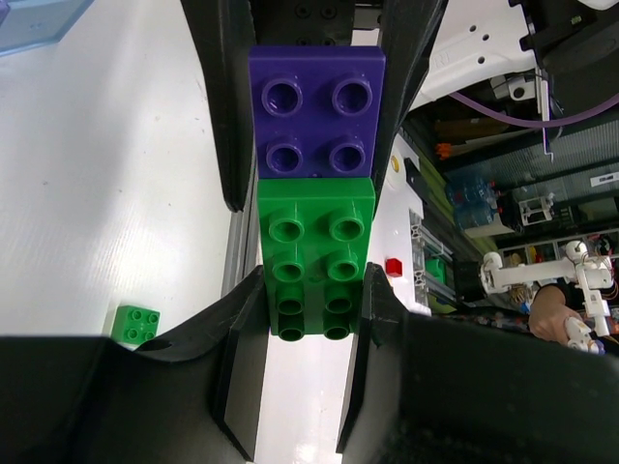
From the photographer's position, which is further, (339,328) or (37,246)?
(37,246)

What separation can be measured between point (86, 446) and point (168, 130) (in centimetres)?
43.7

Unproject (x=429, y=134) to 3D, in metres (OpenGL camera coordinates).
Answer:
(1.357, 1.136, -4.272)

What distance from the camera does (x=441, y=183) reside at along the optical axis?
4171 mm

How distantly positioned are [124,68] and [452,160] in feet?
14.20

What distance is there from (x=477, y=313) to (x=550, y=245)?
524.5 cm

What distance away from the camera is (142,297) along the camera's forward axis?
0.36 metres

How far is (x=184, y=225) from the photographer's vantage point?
0.41 m

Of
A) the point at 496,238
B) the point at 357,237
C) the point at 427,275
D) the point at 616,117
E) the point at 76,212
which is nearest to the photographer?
the point at 357,237

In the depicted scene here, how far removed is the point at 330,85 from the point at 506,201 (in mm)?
4902

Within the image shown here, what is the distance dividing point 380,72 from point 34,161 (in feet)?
1.07

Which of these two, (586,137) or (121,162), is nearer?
(121,162)

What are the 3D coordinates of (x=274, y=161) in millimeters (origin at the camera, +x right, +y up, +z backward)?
(-9, 19, -100)

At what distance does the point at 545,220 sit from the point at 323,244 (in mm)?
5071

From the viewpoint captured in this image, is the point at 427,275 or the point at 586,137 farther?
the point at 586,137

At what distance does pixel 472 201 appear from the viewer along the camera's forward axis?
4184 mm

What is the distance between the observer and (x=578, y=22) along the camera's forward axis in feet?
1.12

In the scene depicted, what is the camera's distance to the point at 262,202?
0.327 feet

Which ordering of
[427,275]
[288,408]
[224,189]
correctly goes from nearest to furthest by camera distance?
[224,189] < [288,408] < [427,275]

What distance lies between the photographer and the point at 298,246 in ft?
0.36

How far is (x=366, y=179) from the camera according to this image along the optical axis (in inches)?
4.12

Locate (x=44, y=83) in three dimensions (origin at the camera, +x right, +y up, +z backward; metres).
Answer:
(-0.231, 0.132, -0.326)

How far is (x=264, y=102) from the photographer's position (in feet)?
0.29
